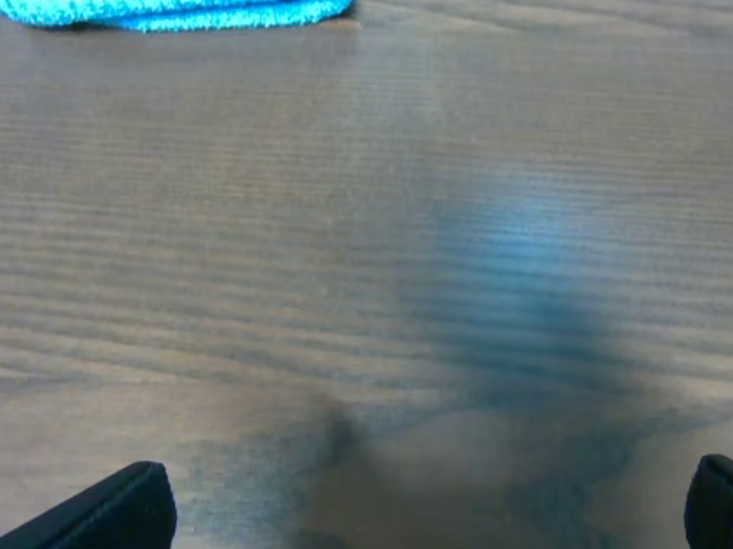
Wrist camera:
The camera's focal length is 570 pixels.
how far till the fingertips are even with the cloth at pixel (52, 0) 208 mm from the fingertips.
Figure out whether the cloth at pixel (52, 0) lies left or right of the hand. The answer is left.
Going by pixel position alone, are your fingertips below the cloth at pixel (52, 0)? Yes.
